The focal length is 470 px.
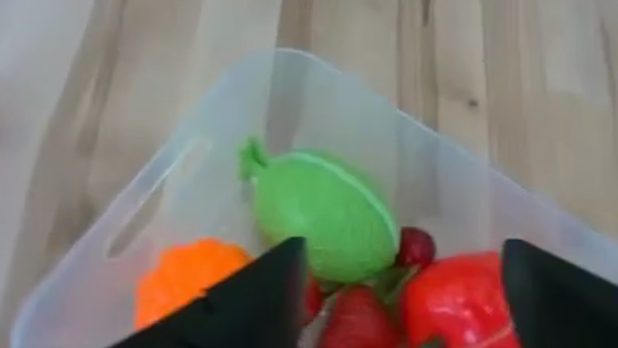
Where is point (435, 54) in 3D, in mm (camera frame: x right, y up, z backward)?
(80, 75, -287)

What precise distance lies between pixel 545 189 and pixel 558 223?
0.021 metres

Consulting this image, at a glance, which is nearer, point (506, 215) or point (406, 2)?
point (506, 215)

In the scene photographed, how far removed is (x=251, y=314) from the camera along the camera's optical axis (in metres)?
0.070

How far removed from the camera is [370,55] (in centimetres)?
28.2

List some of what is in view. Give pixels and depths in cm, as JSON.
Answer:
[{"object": "tub", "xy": [259, 100], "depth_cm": 26.2}]

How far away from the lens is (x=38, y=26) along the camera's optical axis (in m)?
0.263

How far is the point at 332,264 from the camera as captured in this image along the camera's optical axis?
199mm

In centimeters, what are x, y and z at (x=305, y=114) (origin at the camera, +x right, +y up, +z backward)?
(-0.1, 3.3, -26.2)

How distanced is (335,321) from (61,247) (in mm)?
129

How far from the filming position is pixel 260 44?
0.904ft

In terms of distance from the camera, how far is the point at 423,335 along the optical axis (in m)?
0.189

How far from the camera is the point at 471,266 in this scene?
0.627 ft

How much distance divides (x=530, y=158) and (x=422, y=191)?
7.5cm

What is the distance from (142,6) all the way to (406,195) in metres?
0.183

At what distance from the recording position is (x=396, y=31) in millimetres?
290

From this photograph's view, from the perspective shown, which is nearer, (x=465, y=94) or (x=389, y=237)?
(x=389, y=237)

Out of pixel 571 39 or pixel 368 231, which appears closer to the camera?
pixel 368 231
